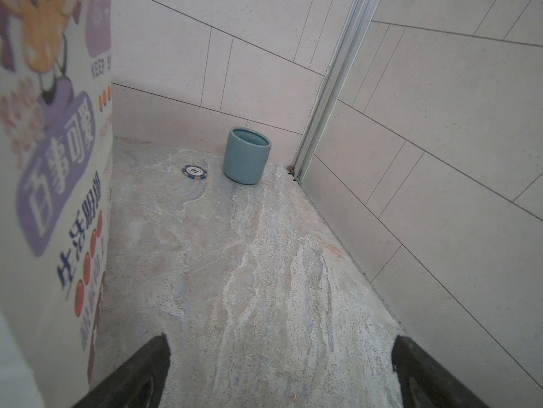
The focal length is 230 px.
1. How far must the end effector travel sideways and vertically to aim directly at the small blue cup?
I'd say 50 millimeters left and 1 millimeter up.
2. Forward gap along the gripper's axis between gripper tips and the small blue cup?
I'd say 328 millimeters.
